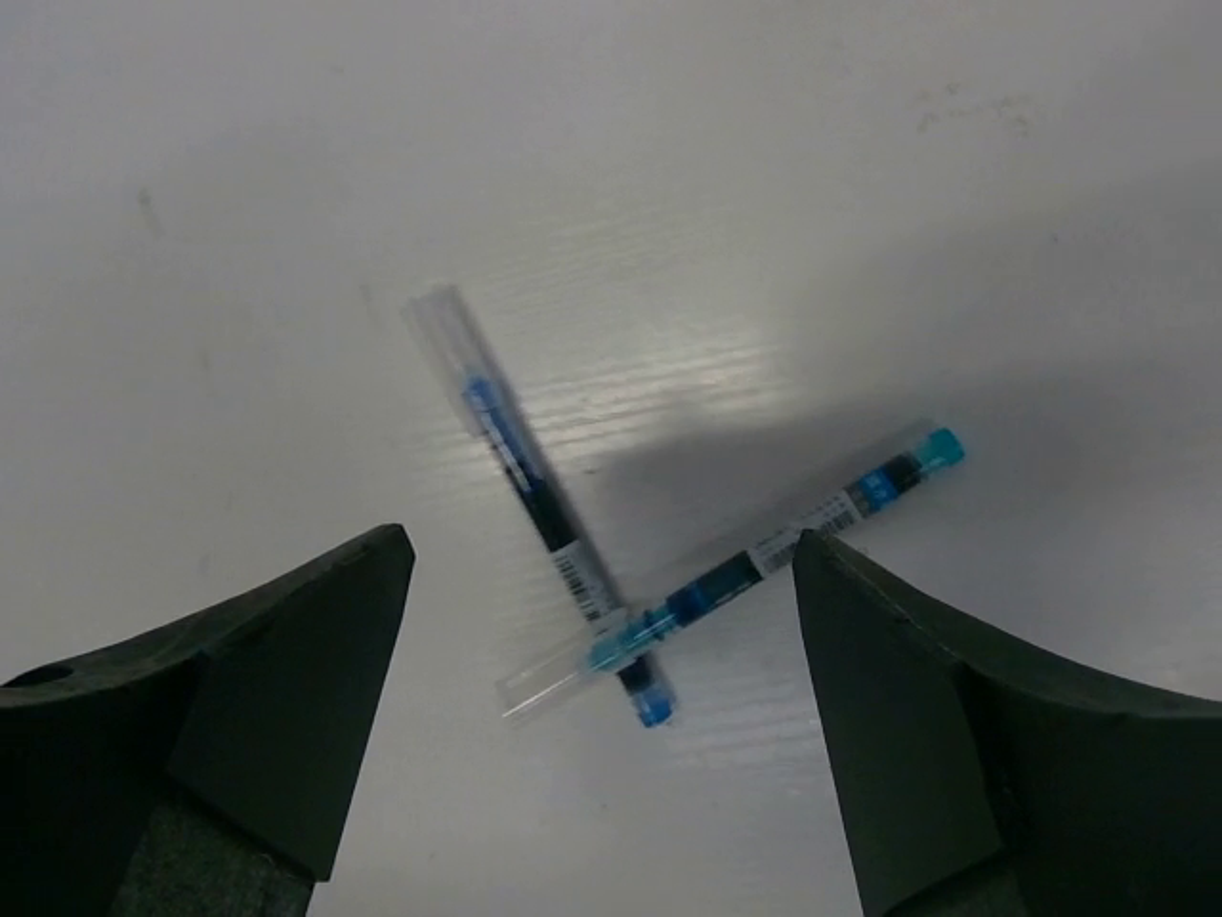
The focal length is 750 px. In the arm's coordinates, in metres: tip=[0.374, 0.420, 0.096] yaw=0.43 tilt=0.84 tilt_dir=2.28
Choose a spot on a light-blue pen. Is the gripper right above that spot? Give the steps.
Light-blue pen: pixel (718, 583)
Where the gripper would land: (676, 505)
Gap right in the picture: about 0.014 m
Gap up in the picture: about -0.018 m
Picture right, in the arm's axes = (cos(yaw), sin(yaw)) = (cos(0.43), sin(0.43)) = (0.909, 0.417)
Picture up, in the arm's axes = (-sin(yaw), cos(yaw)) = (-0.417, 0.909)
Move = gap right * picture right + gap up * picture up = 0.014 * (0.909, 0.417) + (-0.018) * (-0.417, 0.909) = (0.020, -0.011) m
Target = tip + move = (0.374, 0.420) + (0.020, -0.011) = (0.394, 0.409) m
Distance to move = sqrt(0.020^2 + (-0.011)^2) = 0.023 m
Lined up (within 0.02 m)? 0.023 >= 0.02, so no
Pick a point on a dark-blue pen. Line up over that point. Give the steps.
Dark-blue pen: pixel (526, 469)
Where the gripper would land: (676, 505)
Gap right in the picture: about -0.043 m
Gap up in the picture: about 0.010 m
Picture right, in the arm's axes = (cos(yaw), sin(yaw)) = (cos(0.43), sin(0.43)) = (0.909, 0.417)
Picture up, in the arm's axes = (-sin(yaw), cos(yaw)) = (-0.417, 0.909)
Move = gap right * picture right + gap up * picture up = -0.043 * (0.909, 0.417) + 0.010 * (-0.417, 0.909) = (-0.043, -0.009) m
Target = tip + move = (0.374, 0.420) + (-0.043, -0.009) = (0.331, 0.411) m
Distance to move = sqrt((-0.043)^2 + (-0.009)^2) = 0.044 m
Lined up before the move (within 0.02 m)? 0.044 >= 0.02, so no
